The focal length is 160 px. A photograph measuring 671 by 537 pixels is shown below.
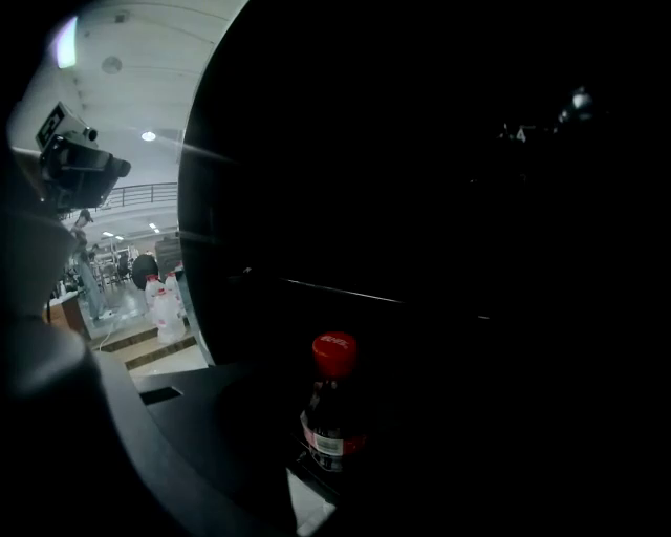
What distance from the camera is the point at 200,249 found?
0.531 feet

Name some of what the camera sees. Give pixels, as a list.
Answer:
- drink bottle [332, 414]

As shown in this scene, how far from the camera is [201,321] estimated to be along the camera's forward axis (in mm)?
169
